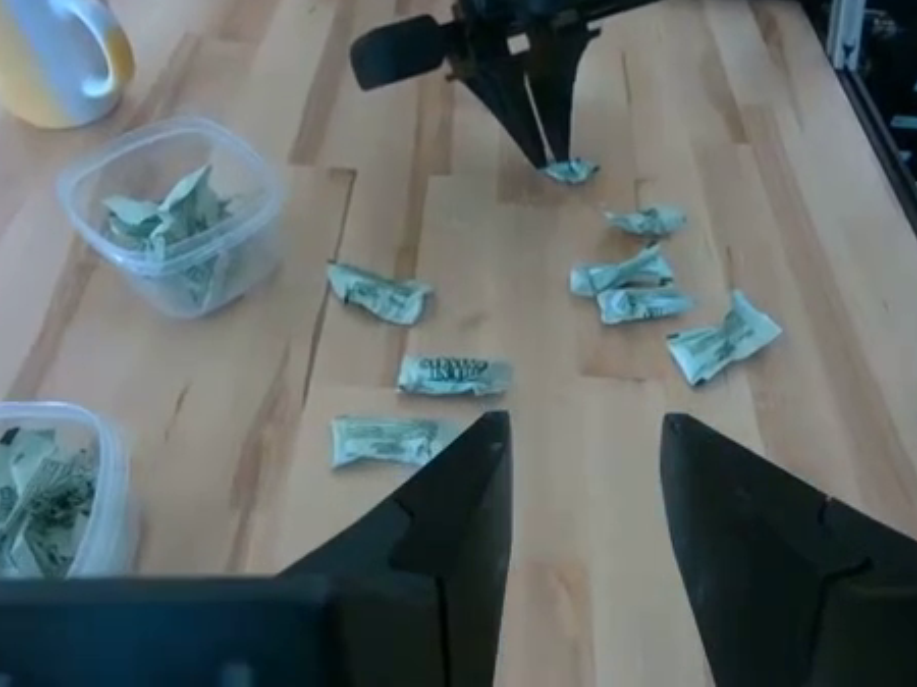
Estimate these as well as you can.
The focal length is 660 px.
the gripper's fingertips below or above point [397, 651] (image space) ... above
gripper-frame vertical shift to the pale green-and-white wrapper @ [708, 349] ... 7.3 cm down
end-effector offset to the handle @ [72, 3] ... 24.8 cm to the left, 9.7 cm up, 27.7 cm forward
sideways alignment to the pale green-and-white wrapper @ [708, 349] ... 8.2 cm to the right
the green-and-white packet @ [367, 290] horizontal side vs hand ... left
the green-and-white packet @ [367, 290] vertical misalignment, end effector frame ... 4.2 cm down
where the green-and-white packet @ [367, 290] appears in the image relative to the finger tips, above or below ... above
